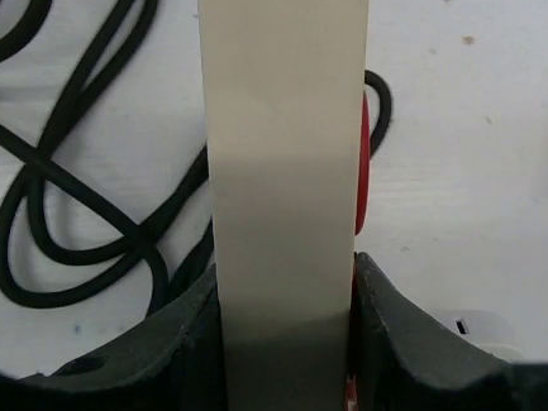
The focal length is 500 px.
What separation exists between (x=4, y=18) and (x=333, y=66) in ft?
0.690

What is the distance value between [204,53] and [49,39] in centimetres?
18.7

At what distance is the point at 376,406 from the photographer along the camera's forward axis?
9.0 cm

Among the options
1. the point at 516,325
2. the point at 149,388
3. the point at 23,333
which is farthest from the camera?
the point at 516,325

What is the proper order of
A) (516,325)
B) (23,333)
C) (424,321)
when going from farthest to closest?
(516,325) > (23,333) > (424,321)

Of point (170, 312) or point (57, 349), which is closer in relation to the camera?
point (170, 312)

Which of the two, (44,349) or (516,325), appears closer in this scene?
(44,349)

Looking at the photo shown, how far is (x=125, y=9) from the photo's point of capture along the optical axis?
227 mm

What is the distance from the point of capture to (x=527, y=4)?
275 millimetres

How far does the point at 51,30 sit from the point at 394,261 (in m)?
0.199

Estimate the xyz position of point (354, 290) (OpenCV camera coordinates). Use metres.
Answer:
(0.020, 0.020, 0.120)

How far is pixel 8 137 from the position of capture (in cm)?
22.2

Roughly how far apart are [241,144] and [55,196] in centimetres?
17.0

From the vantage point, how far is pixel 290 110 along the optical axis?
0.276ft

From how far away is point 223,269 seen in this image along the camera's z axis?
0.099m

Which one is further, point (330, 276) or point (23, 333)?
point (23, 333)

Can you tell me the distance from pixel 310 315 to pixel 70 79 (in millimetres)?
172

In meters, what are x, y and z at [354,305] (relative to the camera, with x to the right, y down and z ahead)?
(0.020, 0.024, 0.118)

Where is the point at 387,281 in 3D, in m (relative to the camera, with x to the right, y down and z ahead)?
(0.028, 0.018, 0.118)

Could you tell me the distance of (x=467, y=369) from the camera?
6.7cm

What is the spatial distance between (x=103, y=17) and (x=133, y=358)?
20.2 cm

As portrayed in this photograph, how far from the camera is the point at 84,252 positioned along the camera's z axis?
0.223 meters

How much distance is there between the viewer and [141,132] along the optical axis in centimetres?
23.8
